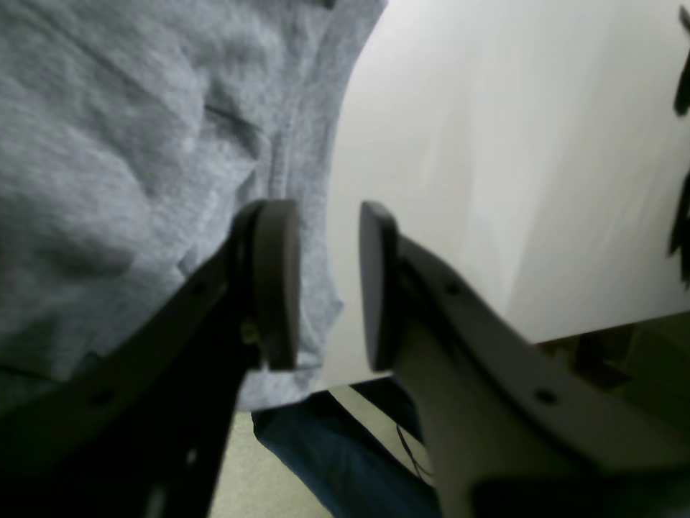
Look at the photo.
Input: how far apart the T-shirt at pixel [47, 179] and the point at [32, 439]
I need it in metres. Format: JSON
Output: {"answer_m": 0.106}
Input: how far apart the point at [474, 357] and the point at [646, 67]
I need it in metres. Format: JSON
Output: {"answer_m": 0.432}
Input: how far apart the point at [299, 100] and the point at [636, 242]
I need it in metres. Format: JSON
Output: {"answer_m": 0.425}
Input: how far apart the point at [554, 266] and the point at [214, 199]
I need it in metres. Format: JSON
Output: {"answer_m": 0.299}
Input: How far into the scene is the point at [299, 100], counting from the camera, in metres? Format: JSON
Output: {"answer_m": 0.170}
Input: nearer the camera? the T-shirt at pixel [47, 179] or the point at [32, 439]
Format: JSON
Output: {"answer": "point at [32, 439]"}
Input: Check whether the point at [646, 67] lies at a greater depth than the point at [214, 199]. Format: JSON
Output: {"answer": true}
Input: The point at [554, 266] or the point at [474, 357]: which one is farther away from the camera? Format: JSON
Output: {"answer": "point at [554, 266]"}
